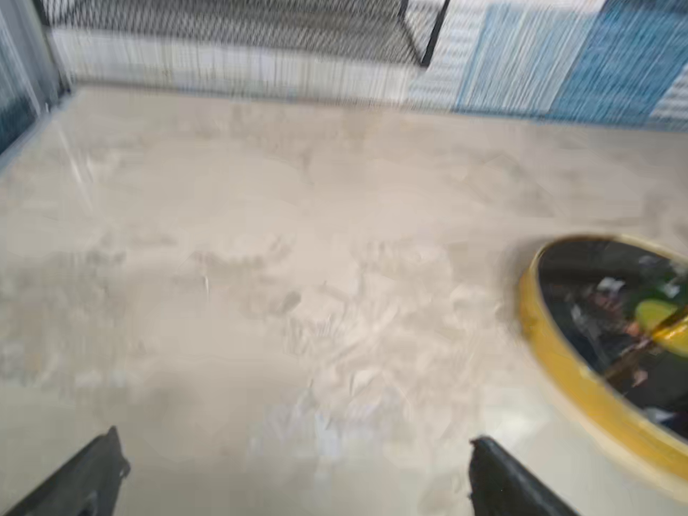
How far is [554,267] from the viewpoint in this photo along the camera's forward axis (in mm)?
263

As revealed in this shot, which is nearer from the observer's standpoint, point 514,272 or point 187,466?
point 187,466

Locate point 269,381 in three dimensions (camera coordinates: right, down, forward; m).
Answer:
(-0.042, 0.062, 0.190)

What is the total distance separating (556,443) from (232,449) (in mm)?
163

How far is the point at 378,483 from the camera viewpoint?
170 millimetres

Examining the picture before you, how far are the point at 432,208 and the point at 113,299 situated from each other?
252mm

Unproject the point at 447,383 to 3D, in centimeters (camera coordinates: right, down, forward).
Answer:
(5.5, 6.5, 21.0)

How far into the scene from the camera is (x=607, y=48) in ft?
1.571

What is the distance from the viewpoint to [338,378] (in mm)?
199

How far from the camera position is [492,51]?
18.13 inches

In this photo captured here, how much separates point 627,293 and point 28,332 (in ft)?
1.194

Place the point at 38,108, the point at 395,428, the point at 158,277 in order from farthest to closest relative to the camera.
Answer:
the point at 38,108, the point at 158,277, the point at 395,428

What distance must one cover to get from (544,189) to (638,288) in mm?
132

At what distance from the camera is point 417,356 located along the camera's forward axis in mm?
219

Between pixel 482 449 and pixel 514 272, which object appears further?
pixel 514 272

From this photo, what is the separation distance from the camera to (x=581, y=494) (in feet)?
0.611

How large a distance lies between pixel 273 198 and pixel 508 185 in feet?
0.737

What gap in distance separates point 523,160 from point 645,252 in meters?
0.146

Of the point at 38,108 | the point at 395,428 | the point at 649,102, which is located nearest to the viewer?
the point at 395,428

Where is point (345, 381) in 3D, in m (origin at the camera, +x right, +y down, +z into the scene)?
(-0.001, 0.063, 0.199)

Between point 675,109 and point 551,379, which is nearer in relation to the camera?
point 551,379

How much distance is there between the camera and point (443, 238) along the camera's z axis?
0.965ft

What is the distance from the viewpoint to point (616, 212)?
36.2cm
